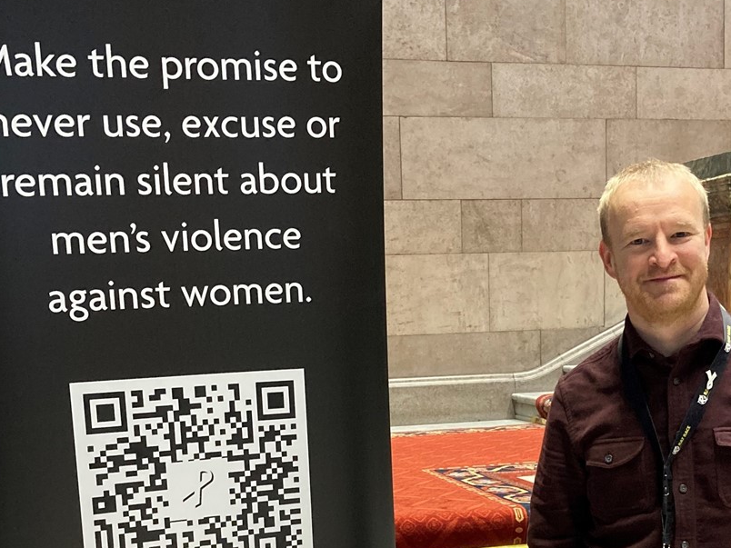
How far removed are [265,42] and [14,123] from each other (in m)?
0.43

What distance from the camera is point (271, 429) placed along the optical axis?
4.25 feet

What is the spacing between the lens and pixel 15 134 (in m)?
1.16

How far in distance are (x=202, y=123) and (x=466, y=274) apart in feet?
15.7

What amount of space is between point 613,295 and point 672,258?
482 centimetres

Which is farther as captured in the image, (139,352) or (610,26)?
(610,26)

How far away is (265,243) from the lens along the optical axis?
4.14ft

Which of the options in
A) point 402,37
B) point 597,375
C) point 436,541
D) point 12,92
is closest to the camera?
point 12,92

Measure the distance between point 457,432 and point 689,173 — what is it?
384 centimetres

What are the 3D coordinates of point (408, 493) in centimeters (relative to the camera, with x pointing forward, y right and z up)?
(330, 21, -106)

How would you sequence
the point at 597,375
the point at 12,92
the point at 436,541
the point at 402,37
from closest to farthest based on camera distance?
the point at 12,92 → the point at 597,375 → the point at 436,541 → the point at 402,37

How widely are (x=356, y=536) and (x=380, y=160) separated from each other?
0.72 m

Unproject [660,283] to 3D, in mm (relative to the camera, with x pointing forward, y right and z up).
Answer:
(1445, 641, -20)

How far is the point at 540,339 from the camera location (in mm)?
5919

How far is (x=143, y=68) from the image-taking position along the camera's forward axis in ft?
3.89

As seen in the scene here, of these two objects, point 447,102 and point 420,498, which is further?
point 447,102

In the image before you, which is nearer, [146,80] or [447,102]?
[146,80]

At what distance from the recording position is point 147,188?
1211mm

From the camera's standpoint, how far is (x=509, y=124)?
19.1 ft

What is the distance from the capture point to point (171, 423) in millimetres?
1262

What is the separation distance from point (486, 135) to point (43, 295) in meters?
5.03

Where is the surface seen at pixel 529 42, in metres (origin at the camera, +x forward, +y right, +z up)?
(5.81, 1.41, 2.00)

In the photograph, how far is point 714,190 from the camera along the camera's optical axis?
2.62 metres
